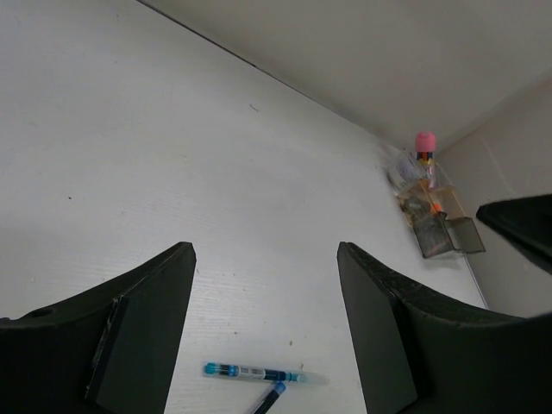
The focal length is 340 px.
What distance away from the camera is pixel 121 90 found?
39.6 cm

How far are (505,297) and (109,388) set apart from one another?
901 mm

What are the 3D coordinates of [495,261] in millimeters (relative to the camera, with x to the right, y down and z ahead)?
(518, 119, 797)

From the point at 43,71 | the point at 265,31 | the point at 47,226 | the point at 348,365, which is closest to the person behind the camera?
the point at 47,226

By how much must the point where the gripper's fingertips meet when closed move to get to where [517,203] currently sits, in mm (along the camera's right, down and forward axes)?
(189, -22, 105)

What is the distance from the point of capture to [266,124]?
549 millimetres

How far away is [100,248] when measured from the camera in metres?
0.29

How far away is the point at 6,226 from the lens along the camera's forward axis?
0.846ft

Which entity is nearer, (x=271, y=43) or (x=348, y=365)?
(x=348, y=365)

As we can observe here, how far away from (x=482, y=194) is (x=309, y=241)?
618mm

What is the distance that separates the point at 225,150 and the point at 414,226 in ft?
1.42

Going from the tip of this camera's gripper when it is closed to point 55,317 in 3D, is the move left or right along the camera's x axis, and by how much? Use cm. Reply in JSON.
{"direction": "left", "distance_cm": 3.9}

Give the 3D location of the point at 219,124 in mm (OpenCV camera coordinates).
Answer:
(-83, -123, 477)

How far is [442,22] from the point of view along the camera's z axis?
2.006ft

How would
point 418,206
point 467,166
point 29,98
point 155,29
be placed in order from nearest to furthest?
point 29,98 < point 155,29 < point 418,206 < point 467,166

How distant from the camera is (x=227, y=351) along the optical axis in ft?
1.04

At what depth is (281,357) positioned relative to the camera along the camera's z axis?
1.156 feet

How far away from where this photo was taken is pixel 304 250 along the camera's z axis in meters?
0.46

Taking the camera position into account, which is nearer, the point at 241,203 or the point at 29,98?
the point at 29,98

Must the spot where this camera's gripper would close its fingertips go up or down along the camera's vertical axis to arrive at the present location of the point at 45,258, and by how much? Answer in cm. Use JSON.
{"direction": "down", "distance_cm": 2.0}

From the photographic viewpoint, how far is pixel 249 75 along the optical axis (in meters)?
0.60

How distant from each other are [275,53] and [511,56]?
1.618ft

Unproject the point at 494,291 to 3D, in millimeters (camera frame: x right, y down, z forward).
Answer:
(509, 186, 786)

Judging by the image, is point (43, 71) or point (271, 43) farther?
point (271, 43)

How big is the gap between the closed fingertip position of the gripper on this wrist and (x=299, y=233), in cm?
32.1

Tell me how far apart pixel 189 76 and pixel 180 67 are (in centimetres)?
1.7

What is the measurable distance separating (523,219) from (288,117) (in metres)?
0.43
